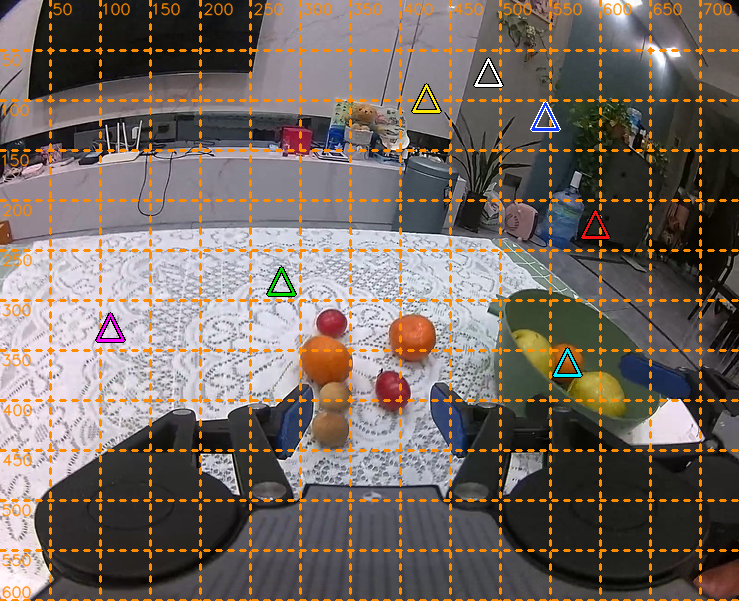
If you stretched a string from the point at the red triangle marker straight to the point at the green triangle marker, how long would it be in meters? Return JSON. {"answer_m": 2.83}
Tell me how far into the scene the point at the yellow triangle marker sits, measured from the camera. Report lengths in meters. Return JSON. {"answer_m": 1.68}
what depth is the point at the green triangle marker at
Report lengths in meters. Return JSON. {"answer_m": 0.42}
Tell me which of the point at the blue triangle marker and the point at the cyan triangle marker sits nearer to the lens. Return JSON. {"answer": "point at the cyan triangle marker"}
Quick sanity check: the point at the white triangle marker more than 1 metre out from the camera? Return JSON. {"answer": true}
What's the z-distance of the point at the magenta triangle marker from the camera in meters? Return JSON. {"answer_m": 0.29}
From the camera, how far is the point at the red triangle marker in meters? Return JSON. {"answer_m": 2.34}
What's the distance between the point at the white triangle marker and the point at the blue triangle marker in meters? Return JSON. {"answer_m": 0.59}
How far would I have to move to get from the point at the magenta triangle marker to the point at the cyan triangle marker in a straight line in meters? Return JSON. {"answer_m": 0.51}
